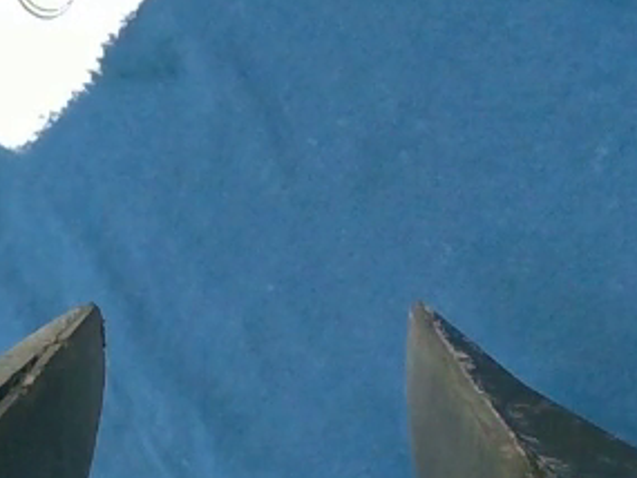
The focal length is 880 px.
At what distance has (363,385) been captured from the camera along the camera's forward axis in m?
0.248

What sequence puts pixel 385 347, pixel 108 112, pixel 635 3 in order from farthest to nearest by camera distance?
pixel 108 112
pixel 385 347
pixel 635 3

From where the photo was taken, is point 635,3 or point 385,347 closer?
point 635,3

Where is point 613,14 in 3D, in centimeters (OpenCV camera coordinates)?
(7.2, -5.5, 21.8)

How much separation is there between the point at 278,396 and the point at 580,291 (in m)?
0.089

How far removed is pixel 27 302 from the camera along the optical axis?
0.922 ft

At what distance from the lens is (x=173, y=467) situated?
10.57 inches

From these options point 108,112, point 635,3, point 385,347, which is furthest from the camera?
point 108,112

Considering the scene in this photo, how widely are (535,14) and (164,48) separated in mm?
107

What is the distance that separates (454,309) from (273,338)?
5.3 cm

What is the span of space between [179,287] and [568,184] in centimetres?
11.5

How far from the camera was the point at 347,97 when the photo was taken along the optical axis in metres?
0.243

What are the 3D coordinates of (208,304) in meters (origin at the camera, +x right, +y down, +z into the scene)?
(-0.033, 0.019, 0.261)

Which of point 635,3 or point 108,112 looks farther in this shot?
point 108,112

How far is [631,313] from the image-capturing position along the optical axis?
22.3cm

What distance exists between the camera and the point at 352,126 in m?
0.243

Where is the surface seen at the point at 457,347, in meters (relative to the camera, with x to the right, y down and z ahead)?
(0.019, 0.015, 0.124)

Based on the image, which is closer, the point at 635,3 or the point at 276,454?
the point at 635,3

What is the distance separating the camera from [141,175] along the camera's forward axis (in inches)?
10.42

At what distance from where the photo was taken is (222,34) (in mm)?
253

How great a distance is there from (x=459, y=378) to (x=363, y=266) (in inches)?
5.31

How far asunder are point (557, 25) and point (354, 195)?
0.069m

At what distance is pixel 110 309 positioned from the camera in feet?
0.890
